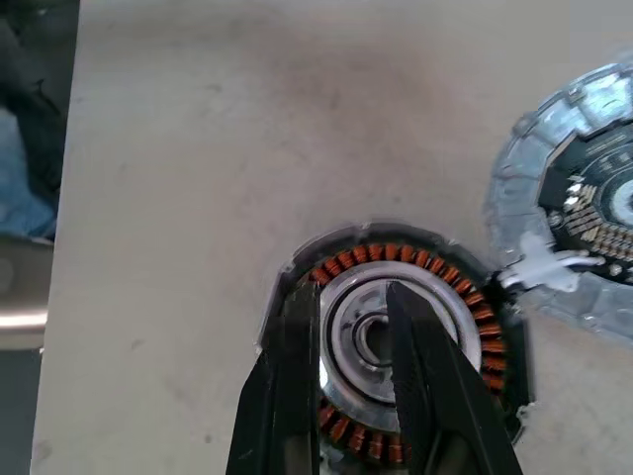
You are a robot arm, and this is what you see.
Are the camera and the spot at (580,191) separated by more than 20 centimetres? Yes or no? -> No
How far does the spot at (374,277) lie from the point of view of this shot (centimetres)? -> 13.3 centimetres
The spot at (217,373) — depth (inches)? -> 5.3 inches
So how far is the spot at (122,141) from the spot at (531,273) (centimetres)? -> 19.6 centimetres
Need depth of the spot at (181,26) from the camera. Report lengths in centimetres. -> 25.8 centimetres
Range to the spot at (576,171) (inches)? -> 5.1 inches
